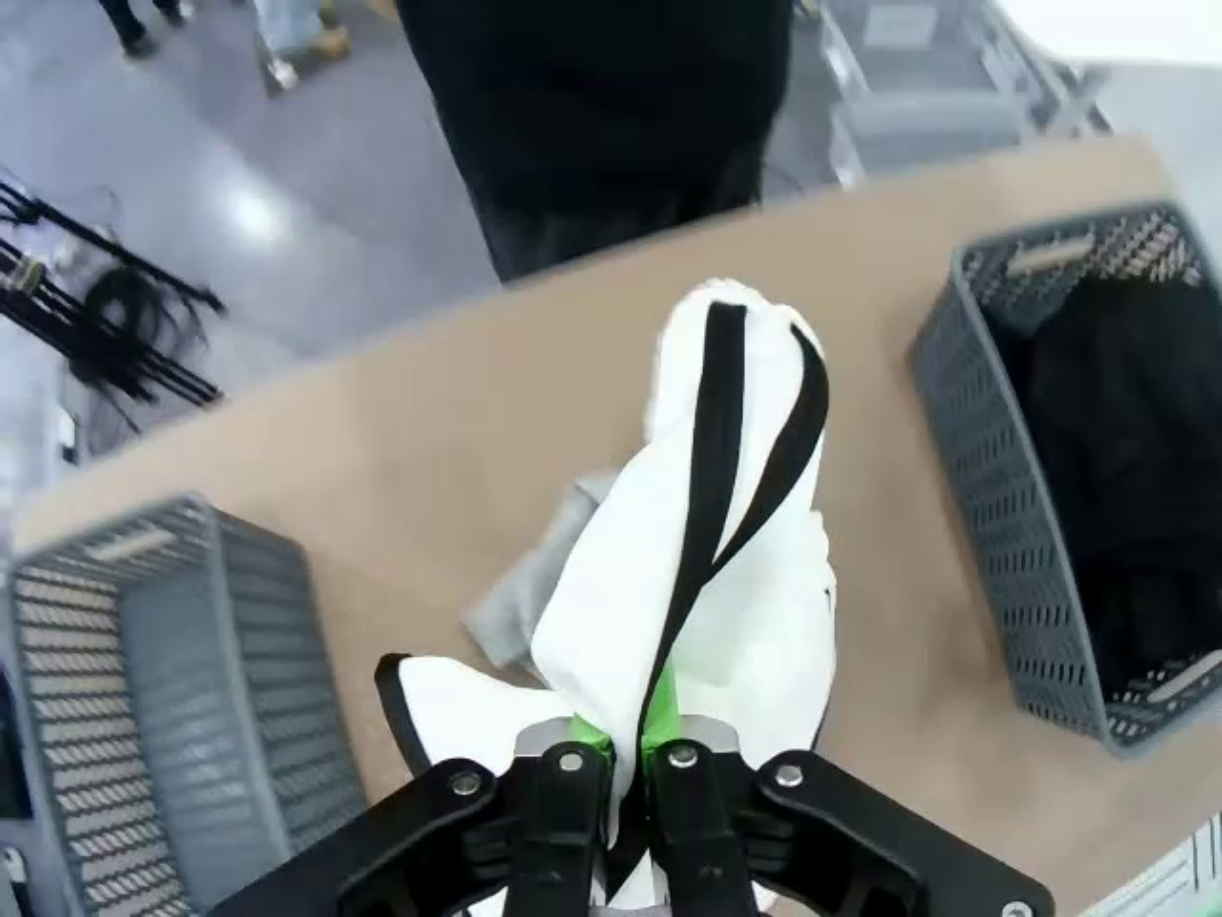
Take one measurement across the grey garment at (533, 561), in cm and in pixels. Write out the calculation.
Actual size ≈ 12.4 cm
Edges: (489, 656), (570, 485)
Size in pixels = √((570 − 489)² + (656 − 485)²) = 189 px
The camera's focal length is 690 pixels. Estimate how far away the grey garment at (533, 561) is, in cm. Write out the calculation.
Depth = focal length × actual size ÷ size in pixels = 690 × 12.4 ÷ 189 = 45.3 cm
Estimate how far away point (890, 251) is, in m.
0.472
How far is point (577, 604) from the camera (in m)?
0.125
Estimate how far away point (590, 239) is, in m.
0.631
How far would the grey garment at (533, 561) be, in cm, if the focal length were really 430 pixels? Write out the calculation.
Depth = focal length × actual size ÷ size in pixels = 430 × 12.4 ÷ 189 = 28.2 cm
